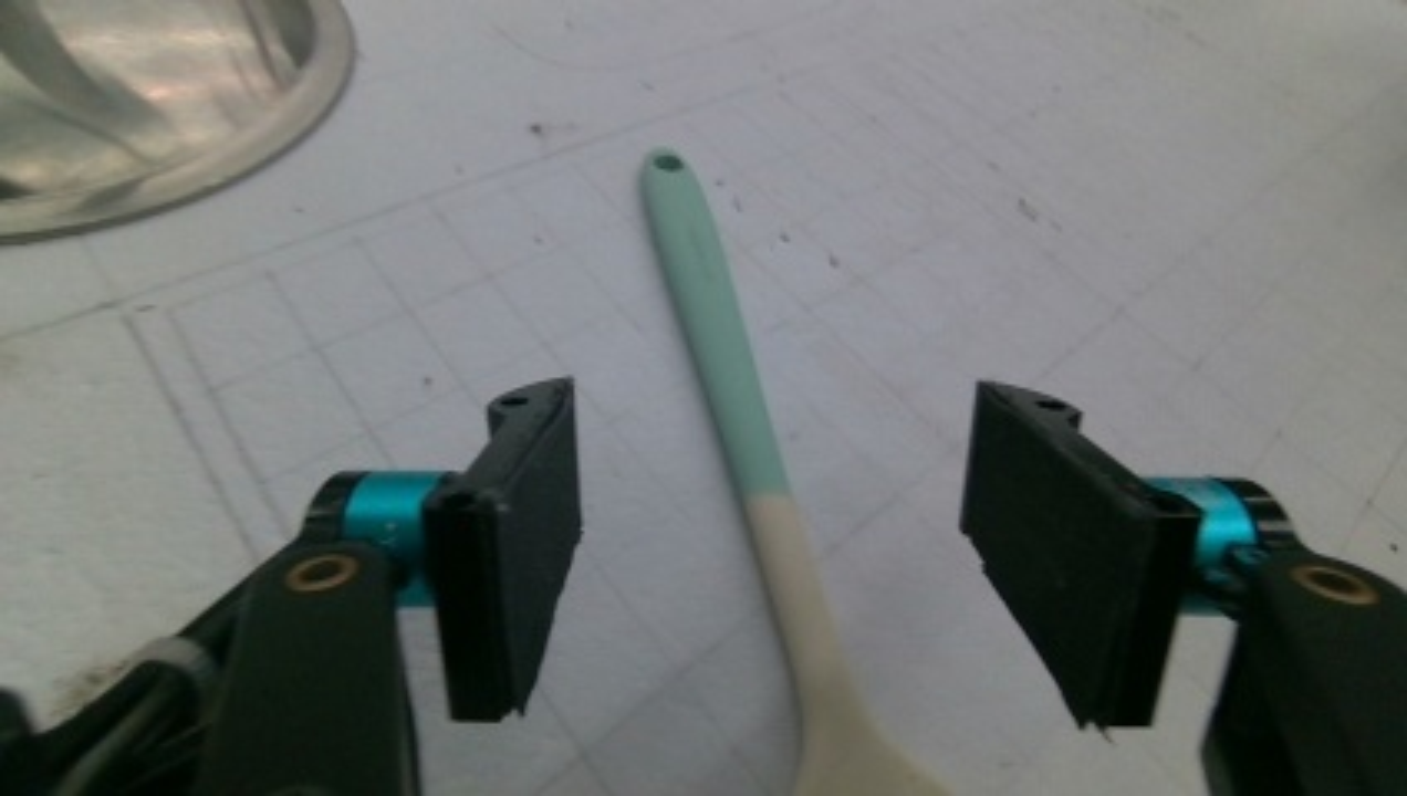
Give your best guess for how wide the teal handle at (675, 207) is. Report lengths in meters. around 0.014 m
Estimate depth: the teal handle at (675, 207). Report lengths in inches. around 7.3 in
